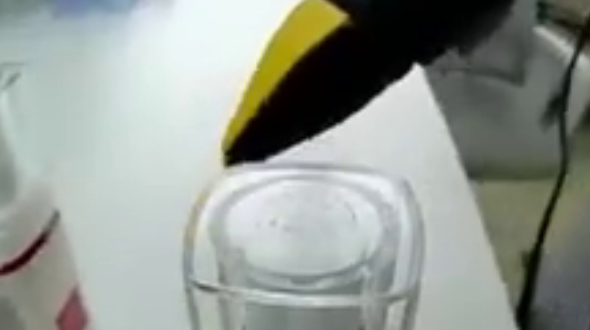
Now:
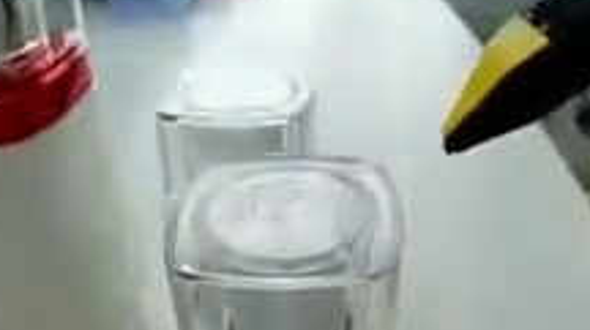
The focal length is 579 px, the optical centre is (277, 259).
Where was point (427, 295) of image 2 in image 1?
hidden
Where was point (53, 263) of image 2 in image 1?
out of view
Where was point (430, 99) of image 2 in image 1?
hidden
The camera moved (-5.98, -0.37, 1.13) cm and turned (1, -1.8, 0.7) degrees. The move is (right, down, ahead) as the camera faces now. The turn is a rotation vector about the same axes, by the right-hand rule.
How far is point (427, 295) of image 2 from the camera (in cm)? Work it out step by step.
In image 1: hidden, so can't triangulate
Estimated depth: about 23.7 cm
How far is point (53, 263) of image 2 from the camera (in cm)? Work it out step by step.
In image 1: out of view, so can't triangulate
Estimated depth: about 10.8 cm
